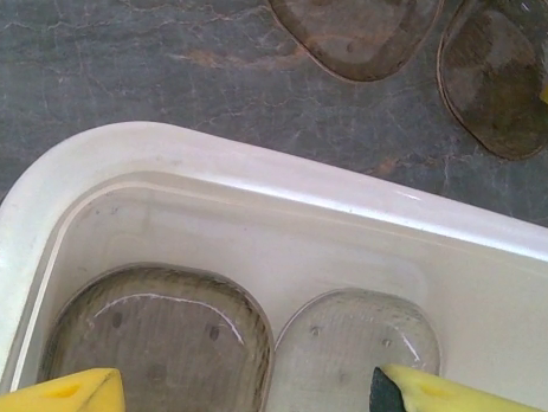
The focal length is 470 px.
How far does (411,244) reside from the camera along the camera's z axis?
0.39m

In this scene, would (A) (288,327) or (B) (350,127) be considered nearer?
(A) (288,327)

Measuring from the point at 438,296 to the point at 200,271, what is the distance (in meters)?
0.20

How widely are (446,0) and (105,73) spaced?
284mm

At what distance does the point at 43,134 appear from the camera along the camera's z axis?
0.28 m

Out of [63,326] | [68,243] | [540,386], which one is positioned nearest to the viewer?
[63,326]

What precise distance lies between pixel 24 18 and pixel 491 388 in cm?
39.1

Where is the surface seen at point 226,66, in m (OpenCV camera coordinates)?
(-0.033, -0.096, 0.324)

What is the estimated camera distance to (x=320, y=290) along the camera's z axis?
353 mm

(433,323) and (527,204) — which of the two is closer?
(433,323)

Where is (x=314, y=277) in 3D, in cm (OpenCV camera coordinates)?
(3.0, 5.4, 35.1)

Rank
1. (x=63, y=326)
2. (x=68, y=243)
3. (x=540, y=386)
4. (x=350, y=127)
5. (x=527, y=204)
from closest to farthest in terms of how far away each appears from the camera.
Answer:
(x=63, y=326) → (x=68, y=243) → (x=540, y=386) → (x=350, y=127) → (x=527, y=204)

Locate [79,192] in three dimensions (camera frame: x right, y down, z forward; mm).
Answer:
(-53, -4, 123)

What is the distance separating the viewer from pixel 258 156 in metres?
0.14

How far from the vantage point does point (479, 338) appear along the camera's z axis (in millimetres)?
343

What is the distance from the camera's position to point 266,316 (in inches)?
12.02

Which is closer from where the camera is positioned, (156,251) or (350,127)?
(156,251)

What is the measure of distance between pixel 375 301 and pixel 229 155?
0.812 feet

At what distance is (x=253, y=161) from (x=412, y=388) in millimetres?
84

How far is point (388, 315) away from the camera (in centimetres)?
36.1

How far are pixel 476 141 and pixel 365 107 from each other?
0.12m

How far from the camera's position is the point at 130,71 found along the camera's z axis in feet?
0.98

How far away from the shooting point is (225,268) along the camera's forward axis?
0.32m
